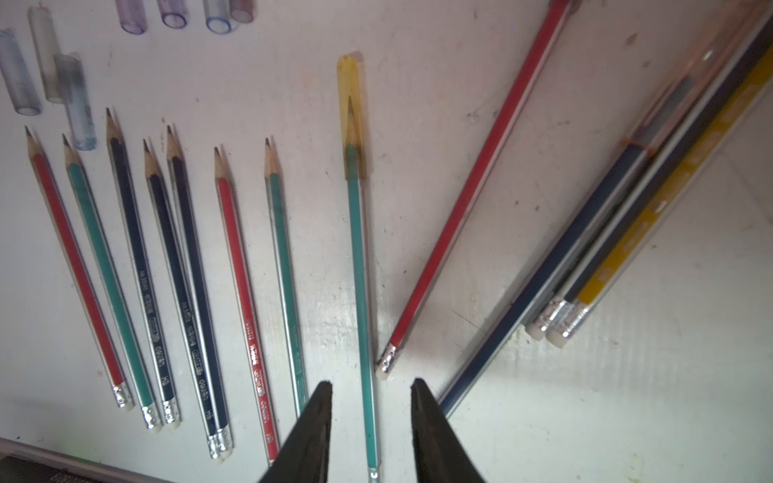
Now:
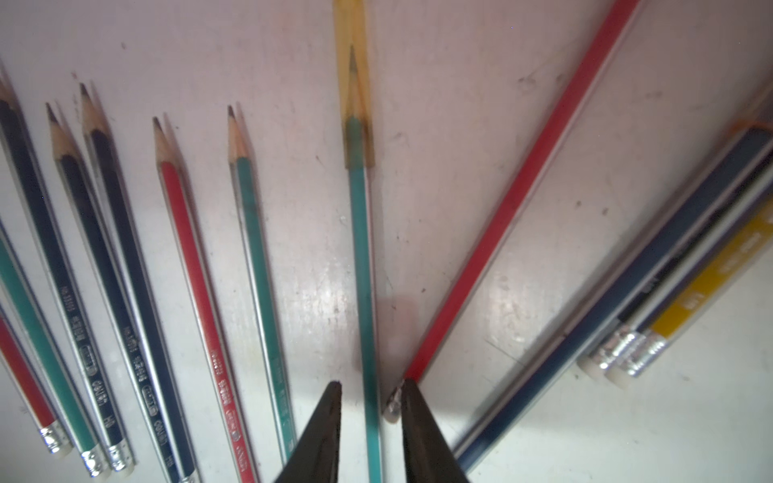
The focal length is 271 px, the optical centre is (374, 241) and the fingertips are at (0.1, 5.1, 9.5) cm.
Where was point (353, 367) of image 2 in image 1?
[352, 334]
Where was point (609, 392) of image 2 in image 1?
[550, 350]
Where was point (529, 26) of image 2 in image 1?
[471, 78]
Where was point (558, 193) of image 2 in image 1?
[501, 195]
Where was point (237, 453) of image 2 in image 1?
[261, 407]
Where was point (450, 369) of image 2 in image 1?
[427, 335]
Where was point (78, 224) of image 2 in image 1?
[158, 225]
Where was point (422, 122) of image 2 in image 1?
[399, 146]
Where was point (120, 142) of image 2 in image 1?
[190, 165]
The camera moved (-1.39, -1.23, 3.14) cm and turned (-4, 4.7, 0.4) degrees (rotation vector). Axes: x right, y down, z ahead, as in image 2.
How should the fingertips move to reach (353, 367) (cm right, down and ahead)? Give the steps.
Match in image 1: (352, 334)
Lens distortion: small
Corrected for the turn = (352, 334) rotated by (4, -4.7, -0.4) degrees = (331, 314)
Shift in y = 314 - 367 = -53 px
Pixels from centre = 314 - 241 = 73 px
Depth = (focal length * move down - pixels from centre * move ahead) / shift = (271 * (-1.23) - 73 * 3.14) / (-53) = (-333.33 - 229.22) / (-53) = -562.55 / (-53) = 10.6 cm
Right of the camera ~ -0.8 cm
Down from the camera ~ 4.6 cm
Offset = (right, down, depth) - fingertips = (-0.8, 4.6, 10.6) - (0.1, 5.1, 9.5) = (-0.9, -0.5, 1.1) cm
Between the fingers? maybe
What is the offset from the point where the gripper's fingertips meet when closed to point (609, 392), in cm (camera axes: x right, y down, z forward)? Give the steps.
Match in image 1: (550, 350)
Lens distortion: small
Corrected for the turn = (550, 350) rotated by (4, -4.7, -0.4) degrees = (517, 323)
Shift in x = 517 - 609 = -92 px
Pixels from centre = 517 - 374 = 143 px
Depth = (focal length * move right - pixels from centre * move ahead) / shift = (271 * (-1.39) - 143 * 3.14) / (-92) = (-376.69 - 449.02) / (-92) = -825.71 / (-92) = 9.0 cm
Right of the camera ~ 7.9 cm
Down from the camera ~ 4.7 cm
Offset = (right, down, depth) - fingertips = (7.9, 4.7, 9.0) - (0.1, 5.1, 9.5) = (7.8, -0.4, -0.5) cm
Between the fingers? no
